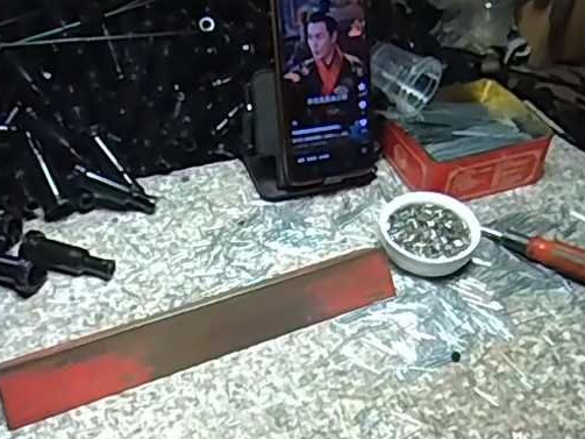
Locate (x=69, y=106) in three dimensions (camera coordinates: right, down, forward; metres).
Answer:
(-0.185, -0.094, 0.552)

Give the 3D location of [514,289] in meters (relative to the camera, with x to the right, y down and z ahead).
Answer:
(0.163, 0.051, 0.485)

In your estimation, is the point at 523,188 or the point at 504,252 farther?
the point at 523,188

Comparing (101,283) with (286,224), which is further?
(286,224)

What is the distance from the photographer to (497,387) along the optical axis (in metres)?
0.422

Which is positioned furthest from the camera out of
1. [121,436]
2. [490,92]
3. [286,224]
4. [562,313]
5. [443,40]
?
[443,40]

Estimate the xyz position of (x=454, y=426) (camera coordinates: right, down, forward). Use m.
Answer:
(0.097, 0.124, 0.400)

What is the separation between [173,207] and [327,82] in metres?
0.160

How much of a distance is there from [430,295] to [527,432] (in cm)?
11.5

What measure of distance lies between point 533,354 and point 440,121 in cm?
22.9

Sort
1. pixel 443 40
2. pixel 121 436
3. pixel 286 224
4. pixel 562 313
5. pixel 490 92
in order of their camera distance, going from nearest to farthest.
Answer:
pixel 121 436
pixel 562 313
pixel 286 224
pixel 490 92
pixel 443 40

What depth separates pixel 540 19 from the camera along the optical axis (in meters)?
0.758

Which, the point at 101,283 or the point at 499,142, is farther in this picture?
the point at 499,142

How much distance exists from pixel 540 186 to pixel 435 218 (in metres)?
0.125

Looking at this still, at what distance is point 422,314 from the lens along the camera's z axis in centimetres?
46.3

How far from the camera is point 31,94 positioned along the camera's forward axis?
1.755 ft

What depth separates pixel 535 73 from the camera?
2.466 feet

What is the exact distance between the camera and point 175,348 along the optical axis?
42.6 centimetres

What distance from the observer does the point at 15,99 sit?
1.782ft

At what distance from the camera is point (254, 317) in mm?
443

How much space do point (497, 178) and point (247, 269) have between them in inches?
9.01

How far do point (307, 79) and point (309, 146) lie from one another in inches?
2.07

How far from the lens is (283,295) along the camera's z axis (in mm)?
447
